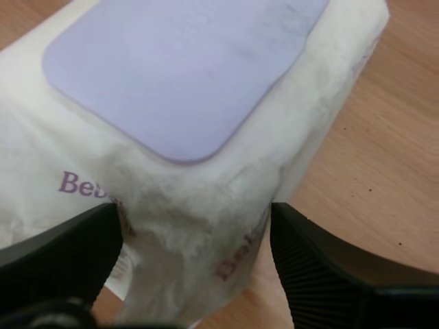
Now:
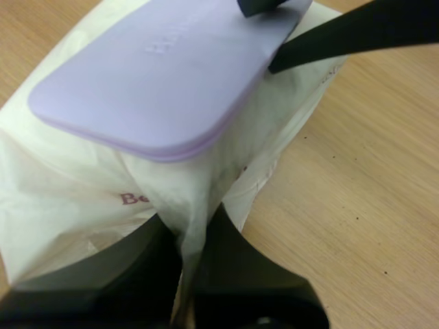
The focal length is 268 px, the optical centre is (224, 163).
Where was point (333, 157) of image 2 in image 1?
[344, 129]
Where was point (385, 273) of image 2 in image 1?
[400, 244]
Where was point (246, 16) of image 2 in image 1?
moved
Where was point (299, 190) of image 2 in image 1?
[309, 163]
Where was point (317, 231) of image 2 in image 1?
[328, 203]
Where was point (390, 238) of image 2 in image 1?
[405, 209]
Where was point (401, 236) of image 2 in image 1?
[417, 207]
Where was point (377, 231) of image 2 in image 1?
[391, 203]
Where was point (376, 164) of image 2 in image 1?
[390, 135]
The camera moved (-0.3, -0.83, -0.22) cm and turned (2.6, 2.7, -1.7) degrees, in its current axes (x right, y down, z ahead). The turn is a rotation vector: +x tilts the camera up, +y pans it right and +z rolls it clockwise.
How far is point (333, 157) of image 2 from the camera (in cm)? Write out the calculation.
Match in image 1: (344, 129)
Lens distortion: small
Without the rotation = (344, 129) rotated by (-2.6, -2.7, 1.7) degrees = (329, 145)
Disparity in y = 145 - 157 = -12 px
Pixels from centre = 145 - 163 = -18 px
Depth = (focal length × move down - pixels from centre × move ahead) / disparity = (268 × (-0.83) - (-18) × (-0.22)) / (-12) = (-222.44 - 3.96) / (-12) = -226.4 / (-12) = 18.9 cm
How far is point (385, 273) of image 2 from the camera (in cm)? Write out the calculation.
Match in image 1: (400, 244)
Lens distortion: small
Without the rotation = (400, 244) rotated by (-2.6, -2.7, 1.7) degrees = (382, 260)
Disparity in y = 260 - 273 = -13 px
Pixels from centre = 260 - 163 = 97 px
Depth = (focal length × move down - pixels from centre × move ahead) / disparity = (268 × (-0.83) - 97 × (-0.22)) / (-13) = (-222.44 - (-21.34)) / (-13) = -201.1 / (-13) = 15.5 cm
